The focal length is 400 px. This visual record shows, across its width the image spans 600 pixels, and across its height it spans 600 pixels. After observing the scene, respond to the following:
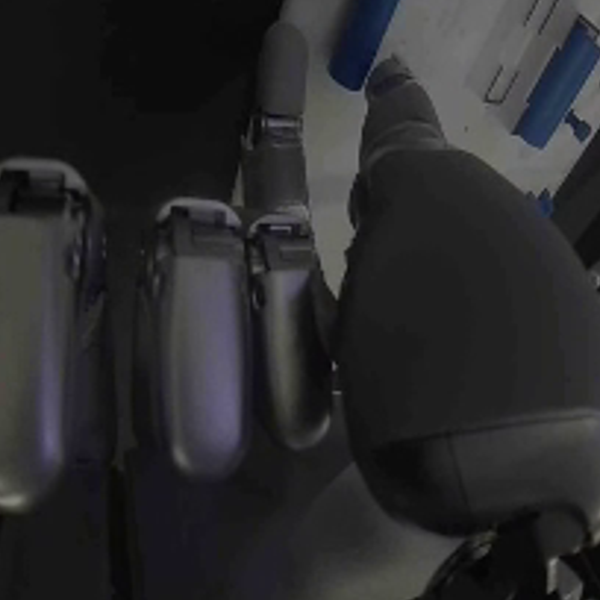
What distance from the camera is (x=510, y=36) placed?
0.154 meters

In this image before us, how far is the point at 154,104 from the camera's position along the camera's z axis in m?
0.123

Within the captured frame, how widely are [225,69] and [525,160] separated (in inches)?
9.82

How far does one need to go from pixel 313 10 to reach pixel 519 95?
0.133 m

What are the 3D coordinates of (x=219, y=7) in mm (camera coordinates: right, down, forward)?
(-26, -71, 107)

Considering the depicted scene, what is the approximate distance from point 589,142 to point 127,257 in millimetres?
440

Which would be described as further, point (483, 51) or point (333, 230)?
point (333, 230)

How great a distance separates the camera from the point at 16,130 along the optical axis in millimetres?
107

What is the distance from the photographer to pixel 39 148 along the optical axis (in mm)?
115

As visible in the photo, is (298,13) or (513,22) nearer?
(298,13)

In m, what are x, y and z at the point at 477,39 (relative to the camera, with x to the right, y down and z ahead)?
(0.086, -0.096, 0.158)

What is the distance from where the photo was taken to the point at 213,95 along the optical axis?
0.424 feet

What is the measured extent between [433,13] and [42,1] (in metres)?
0.143

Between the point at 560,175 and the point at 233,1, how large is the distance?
0.367m

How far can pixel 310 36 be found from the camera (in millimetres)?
123

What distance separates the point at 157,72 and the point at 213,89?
0.069ft

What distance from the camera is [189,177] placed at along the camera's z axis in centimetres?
15.2

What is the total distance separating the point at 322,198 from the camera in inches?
7.38

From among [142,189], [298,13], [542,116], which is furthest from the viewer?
[542,116]

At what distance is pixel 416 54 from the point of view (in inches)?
5.86

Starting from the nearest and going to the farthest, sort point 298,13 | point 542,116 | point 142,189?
point 298,13
point 142,189
point 542,116

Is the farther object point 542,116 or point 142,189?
point 542,116

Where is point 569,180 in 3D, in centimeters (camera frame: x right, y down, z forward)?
(31.3, -9.5, 38.7)
